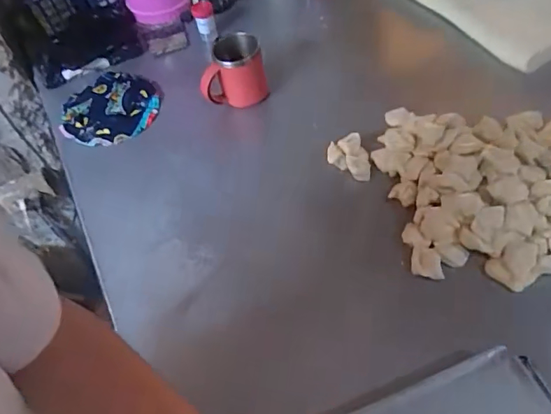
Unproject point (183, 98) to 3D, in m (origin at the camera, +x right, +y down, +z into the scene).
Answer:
(-0.182, -0.216, 0.965)

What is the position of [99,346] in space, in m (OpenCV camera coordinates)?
(-0.148, 0.117, 0.408)

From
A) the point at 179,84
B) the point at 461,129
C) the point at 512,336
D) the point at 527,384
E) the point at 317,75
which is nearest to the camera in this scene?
the point at 527,384

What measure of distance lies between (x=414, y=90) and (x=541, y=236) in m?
0.524

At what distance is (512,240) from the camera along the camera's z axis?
0.636m

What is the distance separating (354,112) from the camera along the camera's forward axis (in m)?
1.139

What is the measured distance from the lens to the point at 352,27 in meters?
1.064

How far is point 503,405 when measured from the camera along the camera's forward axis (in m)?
0.511

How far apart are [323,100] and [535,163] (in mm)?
550

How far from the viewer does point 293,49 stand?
1.133 metres

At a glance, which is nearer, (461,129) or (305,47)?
(461,129)

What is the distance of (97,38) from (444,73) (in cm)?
76.4

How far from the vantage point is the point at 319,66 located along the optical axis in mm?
1112

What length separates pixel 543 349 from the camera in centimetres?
58.5

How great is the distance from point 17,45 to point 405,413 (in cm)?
108.2

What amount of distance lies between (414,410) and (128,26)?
97.7 centimetres

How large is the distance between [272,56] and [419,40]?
1.116 feet

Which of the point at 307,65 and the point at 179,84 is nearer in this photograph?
the point at 179,84

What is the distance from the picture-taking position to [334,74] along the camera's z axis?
1113 mm

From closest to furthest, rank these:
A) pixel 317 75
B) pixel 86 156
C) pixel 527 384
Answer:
pixel 527 384
pixel 86 156
pixel 317 75

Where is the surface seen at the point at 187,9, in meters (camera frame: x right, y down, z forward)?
(-0.193, -0.435, 1.071)

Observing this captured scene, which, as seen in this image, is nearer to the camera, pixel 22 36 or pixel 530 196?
pixel 530 196

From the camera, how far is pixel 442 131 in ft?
2.311
